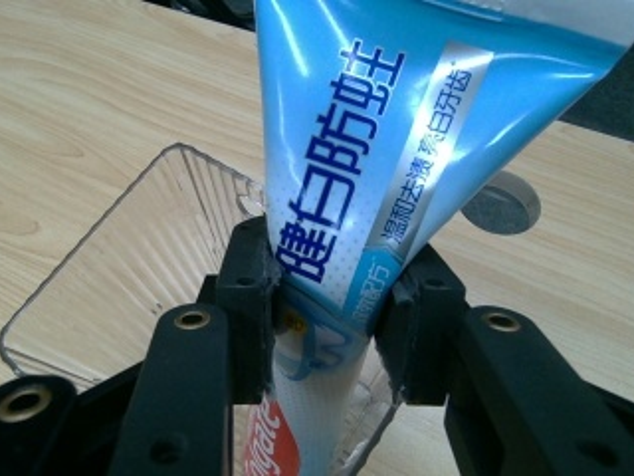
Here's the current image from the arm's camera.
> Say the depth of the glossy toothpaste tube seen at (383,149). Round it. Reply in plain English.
The depth of the glossy toothpaste tube seen at (383,149) is 8 cm.
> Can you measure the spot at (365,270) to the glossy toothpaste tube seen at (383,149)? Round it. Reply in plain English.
A string stretched from the spot at (365,270) to the glossy toothpaste tube seen at (383,149) would measure 2 cm.
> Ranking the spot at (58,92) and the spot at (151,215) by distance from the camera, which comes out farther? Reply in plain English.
Checking the spot at (58,92) against the spot at (151,215), the farther from the camera turns out to be the spot at (58,92).
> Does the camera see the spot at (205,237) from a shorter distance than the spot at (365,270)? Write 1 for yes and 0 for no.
0
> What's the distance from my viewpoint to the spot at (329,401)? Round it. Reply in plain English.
From the viewpoint of this photo, the spot at (329,401) is 9 cm away.
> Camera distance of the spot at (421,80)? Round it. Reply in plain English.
The photo places the spot at (421,80) at a depth of 7 cm.
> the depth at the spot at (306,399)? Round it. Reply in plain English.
From where the picture was taken, the spot at (306,399) is about 9 cm away.
